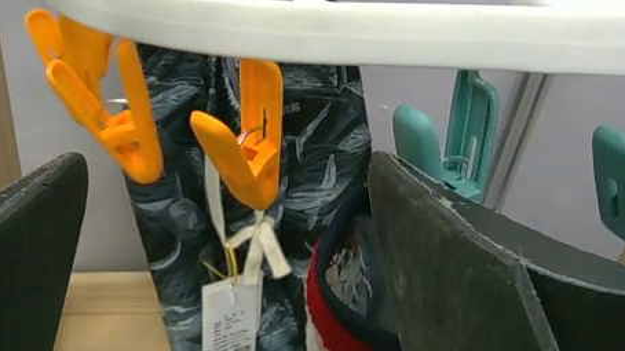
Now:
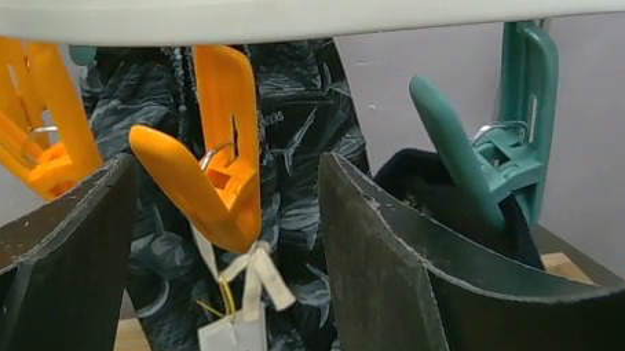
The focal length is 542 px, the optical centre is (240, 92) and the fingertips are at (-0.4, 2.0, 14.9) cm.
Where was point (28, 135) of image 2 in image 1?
[100, 103]
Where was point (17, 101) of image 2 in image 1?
[84, 72]
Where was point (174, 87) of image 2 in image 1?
[206, 71]
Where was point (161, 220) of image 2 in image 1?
[181, 187]
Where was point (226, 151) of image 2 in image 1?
[257, 133]
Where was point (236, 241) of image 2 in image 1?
[258, 202]
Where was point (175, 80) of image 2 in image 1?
[208, 65]
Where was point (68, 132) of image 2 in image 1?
[134, 105]
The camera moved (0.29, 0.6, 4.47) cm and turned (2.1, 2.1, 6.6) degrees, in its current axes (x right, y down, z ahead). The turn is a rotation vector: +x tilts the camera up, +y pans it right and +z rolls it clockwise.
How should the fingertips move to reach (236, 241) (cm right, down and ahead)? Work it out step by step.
Match in image 1: (258, 202)
Lens distortion: small
With the camera's turn undone = (258, 202) rotated by (-2.1, -2.1, -6.6) degrees = (252, 221)
Parallax in y = 221 - 241 = -20 px
Pixels from centre = 221 - 92 = 129 px
Depth = (focal length * move down - pixels from centre * move ahead) / parallax = (542 * 0.6 - 129 * 4.47) / (-20) = (325.2 - 576.63) / (-20) = -251.43 / (-20) = 12.6 cm
Right of the camera = (x - centre x) * depth / focal length = (236 - 240) * 12.6 / 542 = -0.1 cm
Down from the camera = (y - centre y) * depth / focal length = (241 - 92) * 12.6 / 542 = 3.5 cm
From the fingertips = (right, down, depth) - fingertips = (-0.1, 3.5, 12.6) - (-0.4, 2.0, 14.9) = (0.3, 1.5, -2.3) cm
If I closed now, would that point be between the fingertips? maybe
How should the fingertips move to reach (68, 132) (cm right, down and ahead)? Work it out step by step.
Match in image 1: (134, 105)
Lens distortion: small
With the camera's turn undone = (134, 105) rotated by (-2.1, -2.1, -6.6) degrees = (116, 138)
Parallax in x = 116 - 68 = 48 px
Pixels from centre = 116 - 240 = -124 px
Depth = (focal length * move right - pixels from centre * move ahead) / parallax = (542 * 0.29 - (-124) * 4.47) / 48 = (157.18 - (-554.28)) / 48 = 711.46 / 48 = 14.8 cm
Right of the camera = (x - centre x) * depth / focal length = (68 - 240) * 14.8 / 542 = -4.7 cm
Down from the camera = (y - centre y) * depth / focal length = (132 - 92) * 14.8 / 542 = 1.1 cm
From the fingertips = (right, down, depth) - fingertips = (-4.7, 1.1, 14.8) - (-0.4, 2.0, 14.9) = (-4.3, -0.9, -0.1) cm
If I closed now, would that point be between the fingertips? maybe
